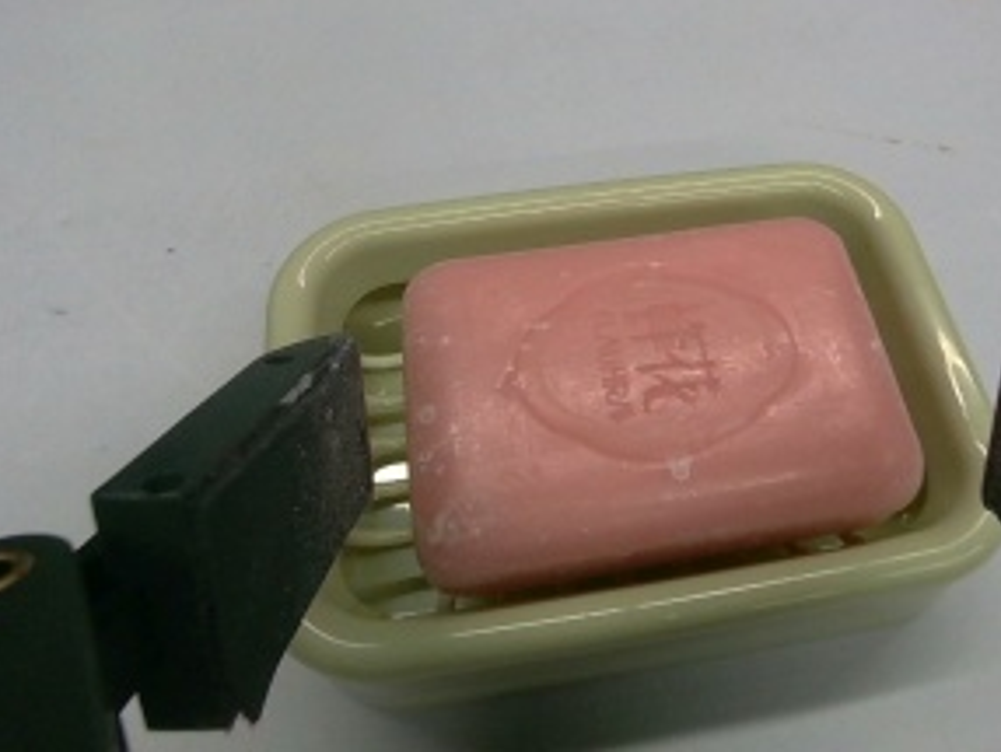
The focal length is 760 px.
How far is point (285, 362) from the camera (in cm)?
8.6
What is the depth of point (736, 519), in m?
0.111
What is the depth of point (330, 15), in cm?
22.2
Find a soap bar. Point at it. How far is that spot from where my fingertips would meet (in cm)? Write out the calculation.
Where the fingertips would meet: at (667, 383), depth ≈ 11.4 cm
Soap bar: at (659, 421), depth ≈ 11.2 cm
Forward = object depth - fingertip depth = 11.2 - 11.4 = -0.2 cm
Right of the fingertips ≈ -0.1 cm
Down from the fingertips ≈ 0.6 cm
Straight-line distance = sqrt(forward^2 + right^2 + down^2) = sqrt((-0.2)^2 + (-0.1)^2 + 0.6^2) = 0.6 cm
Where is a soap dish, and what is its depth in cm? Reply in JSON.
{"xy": [418, 645], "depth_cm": 10.8}
